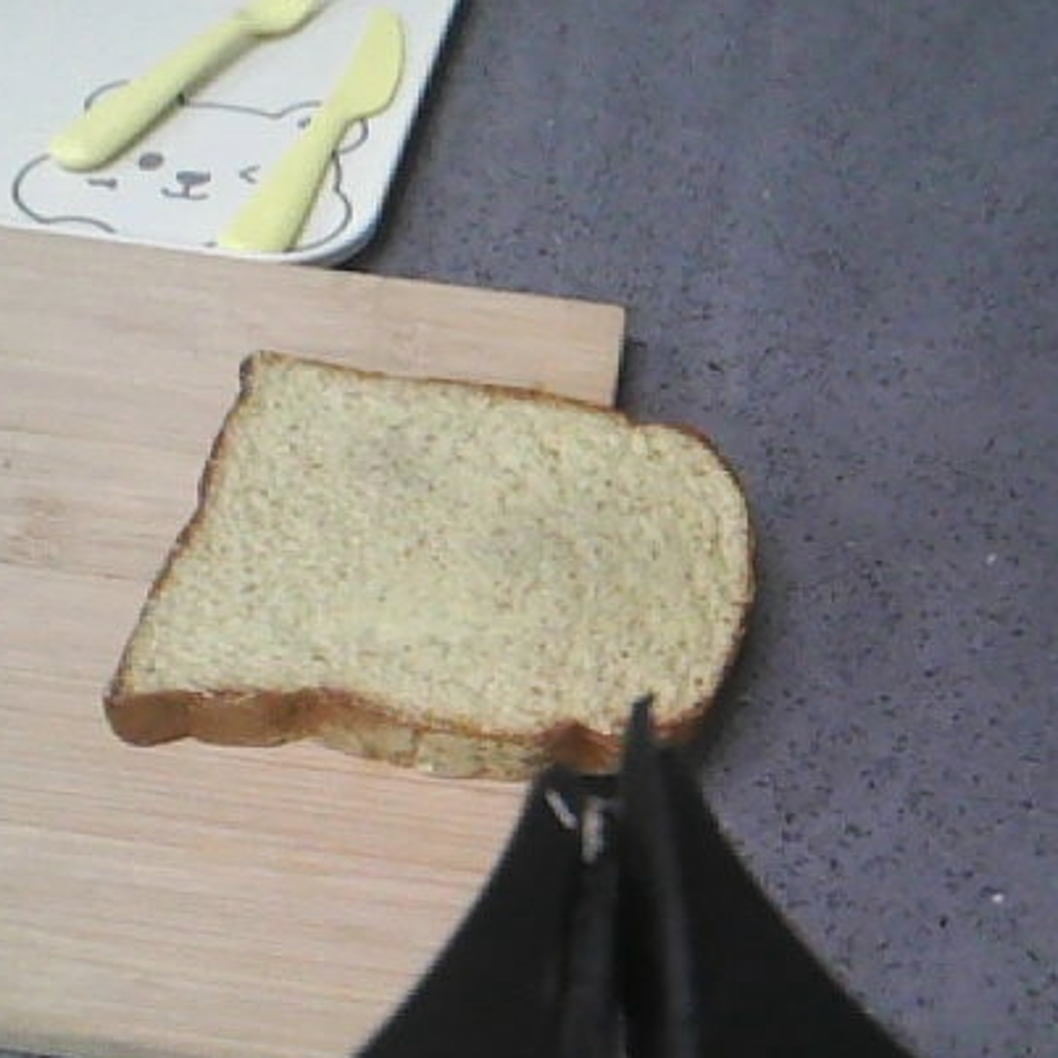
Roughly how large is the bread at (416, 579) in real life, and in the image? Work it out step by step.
True size ≈ 13.9 cm
Edge pixels: (176, 544), (744, 629)
Size in the image = √((744 - 176)² + (629 - 544)²) = 574 px
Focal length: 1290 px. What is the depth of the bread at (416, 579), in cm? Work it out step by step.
Distance from the camera = focal length × true size / size in the image = 1290 × 13.9 / 574 = 31.2 cm
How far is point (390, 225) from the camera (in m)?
0.455
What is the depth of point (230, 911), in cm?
27.5
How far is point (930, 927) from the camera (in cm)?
29.9
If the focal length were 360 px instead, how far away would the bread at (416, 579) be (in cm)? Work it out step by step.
Distance from the camera = focal length × true size / size in the image = 360 × 13.9 / 574 = 8.7 cm
